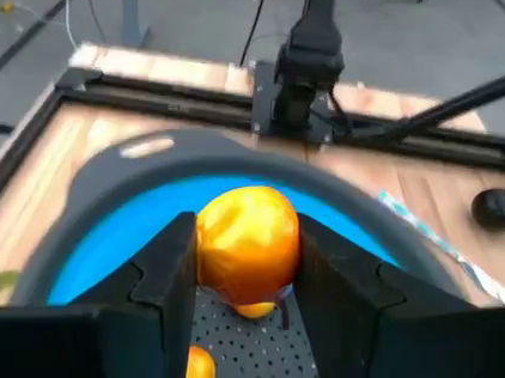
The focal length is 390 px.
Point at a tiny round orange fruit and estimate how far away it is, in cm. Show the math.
Position in the image: (247, 226)
Edges: (247, 187), (247, 304)
Apparent size = 304 - 187 = 117 px
True size ≈ 2.9 cm
Depth = focal length × true size / apparent size = 390 × 2.9 / 117 = 9.7 cm
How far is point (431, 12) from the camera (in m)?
3.210
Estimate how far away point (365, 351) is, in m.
0.063
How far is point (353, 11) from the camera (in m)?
3.060
